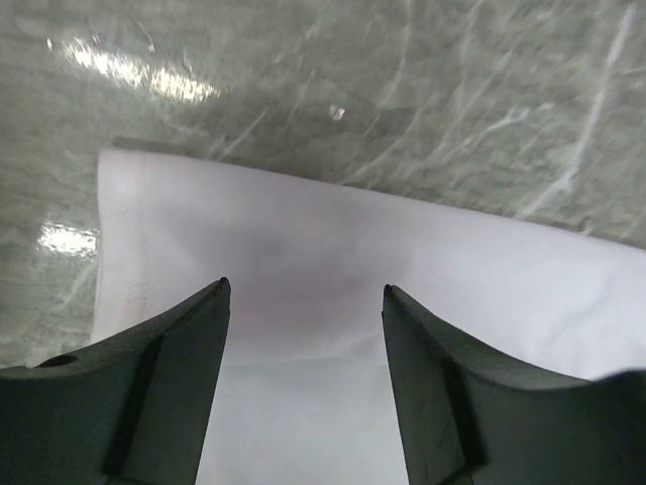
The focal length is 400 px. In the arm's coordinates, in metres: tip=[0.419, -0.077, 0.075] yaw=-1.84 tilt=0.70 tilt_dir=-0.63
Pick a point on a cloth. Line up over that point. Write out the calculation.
Cloth: at (303, 243)
Going straight down, the gripper lands at: (280, 255)
Error right in the picture ≈ 0.012 m
Error up in the picture ≈ 0.006 m
Picture right, in the arm's axes = (cos(yaw), sin(yaw)) = (cos(-1.84), sin(-1.84)) = (-0.266, -0.964)
Picture up, in the arm's axes = (-sin(yaw), cos(yaw)) = (0.964, -0.266)
Move = error right · picture right + error up · picture up = 0.012 · (-0.266, -0.964) + 0.006 · (0.964, -0.266) = (0.003, -0.013) m
Target = tip + move = (0.419, -0.077) + (0.003, -0.013) = (0.422, -0.090) m
Length of the move = √(0.003² + (-0.013)²) = 0.013 m
Lined up already (within 0.02 m)? 0.013 < 0.02, so yes
